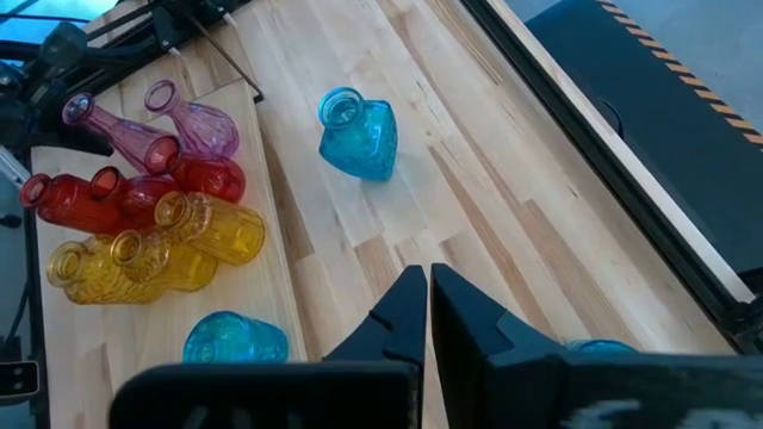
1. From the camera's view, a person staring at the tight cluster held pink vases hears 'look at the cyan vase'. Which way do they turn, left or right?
Right
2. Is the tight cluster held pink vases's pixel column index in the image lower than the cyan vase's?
Yes
